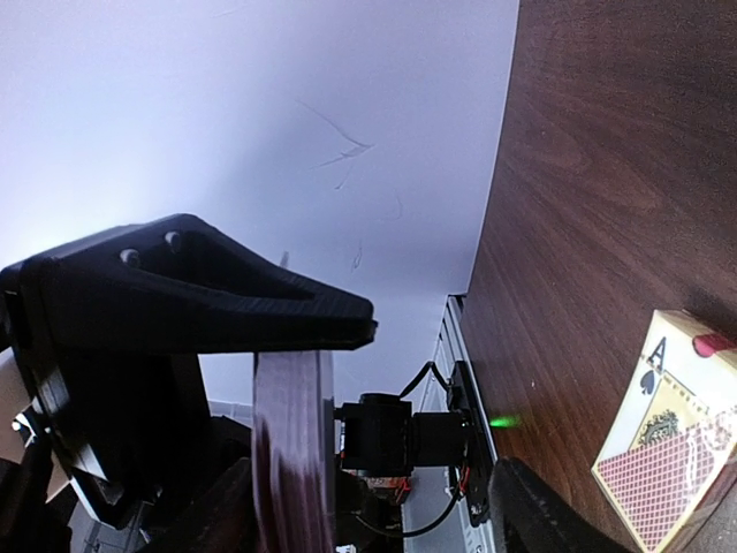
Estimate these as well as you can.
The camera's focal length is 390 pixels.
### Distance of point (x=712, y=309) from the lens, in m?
roughly 0.119 metres

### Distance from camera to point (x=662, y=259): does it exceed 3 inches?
yes

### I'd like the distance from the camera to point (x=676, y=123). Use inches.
roughly 5.4 inches

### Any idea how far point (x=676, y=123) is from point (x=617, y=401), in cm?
roughly 14.7 centimetres

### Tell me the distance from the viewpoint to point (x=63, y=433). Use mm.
roughly 83 millimetres

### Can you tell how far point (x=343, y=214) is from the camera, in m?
roughly 0.502 metres

